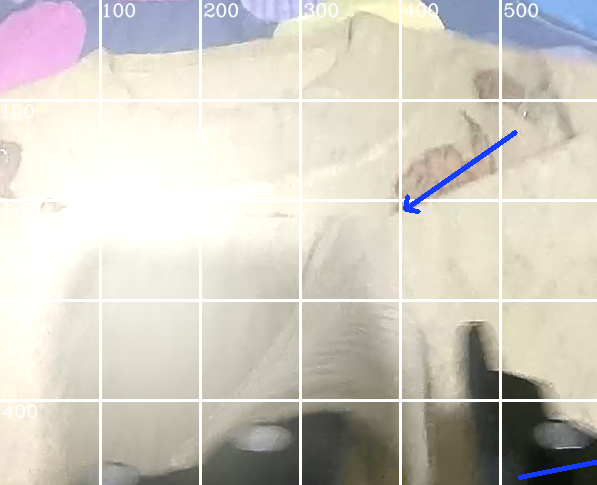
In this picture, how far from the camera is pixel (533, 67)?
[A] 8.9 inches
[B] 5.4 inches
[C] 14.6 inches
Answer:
[A] 8.9 inches
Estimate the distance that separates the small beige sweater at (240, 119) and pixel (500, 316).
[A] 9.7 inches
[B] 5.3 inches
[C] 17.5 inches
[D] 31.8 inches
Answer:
[B] 5.3 inches
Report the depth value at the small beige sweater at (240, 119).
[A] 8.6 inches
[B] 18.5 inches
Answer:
[A] 8.6 inches
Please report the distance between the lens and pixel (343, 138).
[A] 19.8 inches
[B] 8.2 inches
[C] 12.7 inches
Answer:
[B] 8.2 inches
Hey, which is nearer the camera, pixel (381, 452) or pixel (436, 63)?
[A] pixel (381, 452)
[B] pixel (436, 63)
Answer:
[A] pixel (381, 452)
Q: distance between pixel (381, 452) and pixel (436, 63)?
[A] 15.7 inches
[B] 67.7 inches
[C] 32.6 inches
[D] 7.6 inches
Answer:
[D] 7.6 inches
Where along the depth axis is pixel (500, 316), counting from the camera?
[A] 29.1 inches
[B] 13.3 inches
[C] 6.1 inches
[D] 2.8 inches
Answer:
[C] 6.1 inches
